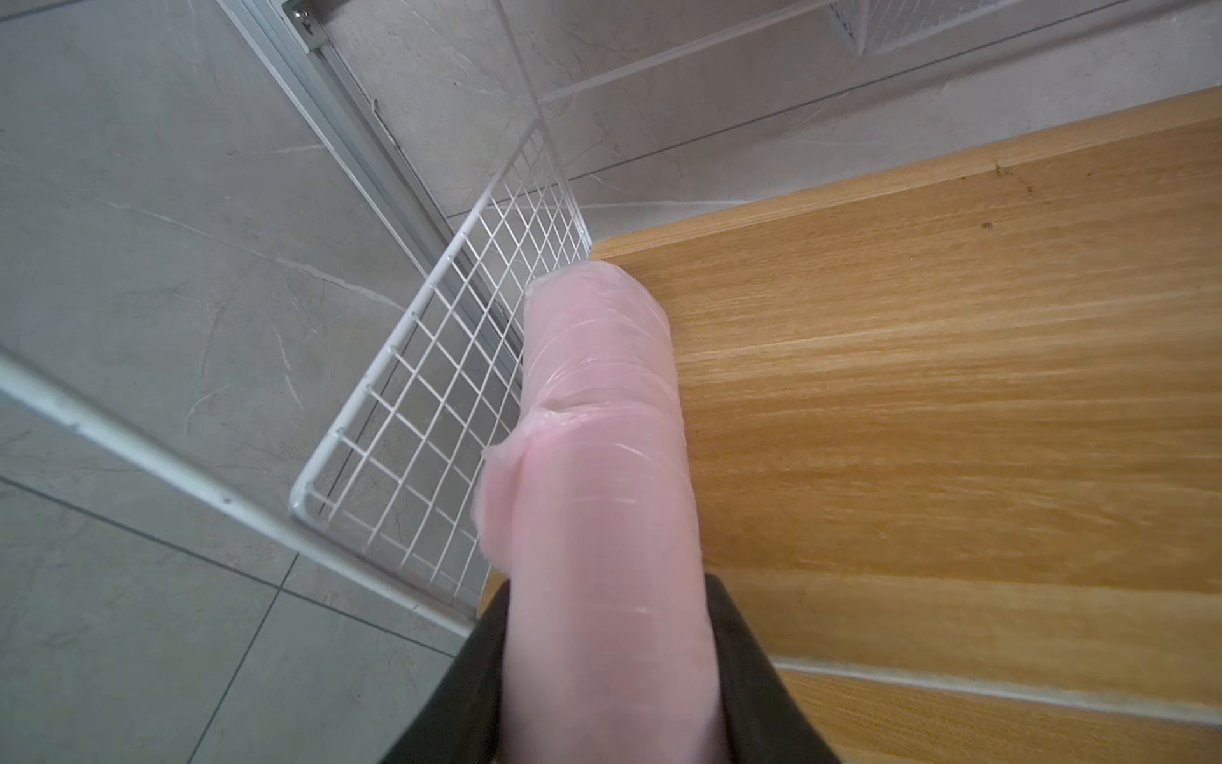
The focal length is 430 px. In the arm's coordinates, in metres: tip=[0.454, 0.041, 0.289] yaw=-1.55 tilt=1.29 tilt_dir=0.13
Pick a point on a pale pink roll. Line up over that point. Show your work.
Pale pink roll: at (583, 497)
Spot straight below the gripper: (610, 607)
Error right in the picture ≈ 0.006 m (measured parallel to the ground, though from here the point appears left of the landing spot)
Error up in the picture ≈ 0.008 m
Picture right, in the arm's axes = (cos(yaw), sin(yaw)) = (cos(-1.55), sin(-1.55)) = (0.021, -1.000)
Picture up, in the arm's axes = (-sin(yaw), cos(yaw)) = (1.000, 0.021)
Move = error right · picture right + error up · picture up = 0.006 · (0.021, -1.000) + 0.008 · (1.000, 0.021) = (0.008, -0.006) m
Goal = tip + move = (0.454, 0.041) + (0.008, -0.006) = (0.462, 0.035) m
Distance to move = √(0.008² + (-0.006)²) = 0.010 m
Lined up to begin with (within 0.02 m)? 0.010 < 0.02, so yes
